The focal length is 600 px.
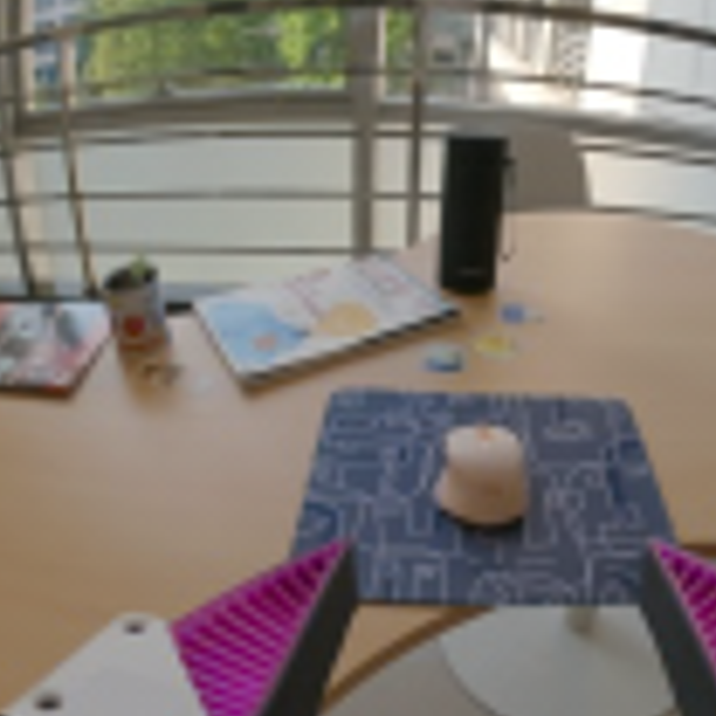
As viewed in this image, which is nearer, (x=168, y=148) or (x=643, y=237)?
(x=643, y=237)

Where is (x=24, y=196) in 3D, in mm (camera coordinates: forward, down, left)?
(2192, -637, 1464)

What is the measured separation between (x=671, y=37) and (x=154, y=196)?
182.9cm

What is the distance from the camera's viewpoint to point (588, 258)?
2.903ft

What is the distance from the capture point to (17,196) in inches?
85.91

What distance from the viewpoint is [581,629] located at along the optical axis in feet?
3.695

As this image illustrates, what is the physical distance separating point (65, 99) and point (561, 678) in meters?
2.328

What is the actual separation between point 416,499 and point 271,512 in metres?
0.120

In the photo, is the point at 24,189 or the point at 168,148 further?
the point at 24,189

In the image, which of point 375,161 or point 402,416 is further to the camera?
point 375,161

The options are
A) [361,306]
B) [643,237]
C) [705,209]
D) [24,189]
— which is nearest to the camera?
[361,306]

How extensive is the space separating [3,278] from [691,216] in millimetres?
2966

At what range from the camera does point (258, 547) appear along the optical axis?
1.486 ft

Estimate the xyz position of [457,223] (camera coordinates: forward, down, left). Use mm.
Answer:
(749, -171, -124)

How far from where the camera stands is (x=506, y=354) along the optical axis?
0.663 m

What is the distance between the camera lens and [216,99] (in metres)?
1.891

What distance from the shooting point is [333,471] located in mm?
518

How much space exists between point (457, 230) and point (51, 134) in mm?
2005

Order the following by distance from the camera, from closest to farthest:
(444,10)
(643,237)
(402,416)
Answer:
(402,416)
(643,237)
(444,10)

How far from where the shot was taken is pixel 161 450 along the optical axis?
549 mm

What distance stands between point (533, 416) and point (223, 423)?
302mm

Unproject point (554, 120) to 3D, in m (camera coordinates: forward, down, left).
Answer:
(1.802, -0.787, -0.620)

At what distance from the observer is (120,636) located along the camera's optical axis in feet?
0.328
